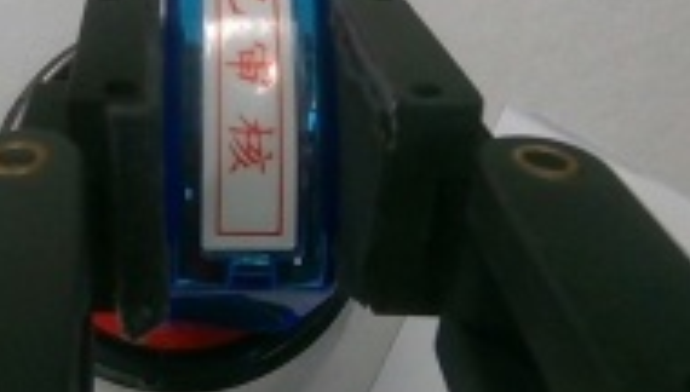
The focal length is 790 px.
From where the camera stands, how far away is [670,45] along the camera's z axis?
0.177 meters

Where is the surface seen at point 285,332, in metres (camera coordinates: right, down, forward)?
(-0.011, 0.022, 0.134)

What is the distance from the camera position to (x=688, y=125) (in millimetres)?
173

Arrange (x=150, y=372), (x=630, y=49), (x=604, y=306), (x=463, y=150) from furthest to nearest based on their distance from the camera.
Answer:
(x=630, y=49) > (x=150, y=372) > (x=463, y=150) > (x=604, y=306)

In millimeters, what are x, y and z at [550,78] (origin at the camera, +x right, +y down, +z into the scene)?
(41, -24, 170)

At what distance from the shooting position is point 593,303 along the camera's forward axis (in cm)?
6.7

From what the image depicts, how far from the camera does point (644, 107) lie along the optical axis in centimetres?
17.2

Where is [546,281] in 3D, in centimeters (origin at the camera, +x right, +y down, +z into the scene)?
(1.6, 0.7, 7.0)

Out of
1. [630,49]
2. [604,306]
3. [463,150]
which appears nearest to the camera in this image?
[604,306]

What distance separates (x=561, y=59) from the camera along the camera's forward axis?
0.564ft

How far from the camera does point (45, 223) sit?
0.067 metres

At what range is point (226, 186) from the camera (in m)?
0.100

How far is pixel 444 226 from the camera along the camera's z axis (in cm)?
9.3

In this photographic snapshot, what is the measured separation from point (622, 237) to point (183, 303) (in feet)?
0.184

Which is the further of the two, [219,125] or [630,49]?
[630,49]

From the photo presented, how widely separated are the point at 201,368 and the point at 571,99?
0.092 meters

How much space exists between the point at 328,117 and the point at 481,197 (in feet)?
0.090

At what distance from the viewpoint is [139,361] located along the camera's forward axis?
0.422 feet

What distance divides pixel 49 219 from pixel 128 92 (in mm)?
22

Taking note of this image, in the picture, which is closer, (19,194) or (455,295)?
(19,194)

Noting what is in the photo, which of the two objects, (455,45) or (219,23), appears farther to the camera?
(455,45)

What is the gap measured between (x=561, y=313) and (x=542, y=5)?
12.0cm

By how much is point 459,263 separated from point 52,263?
1.79 inches
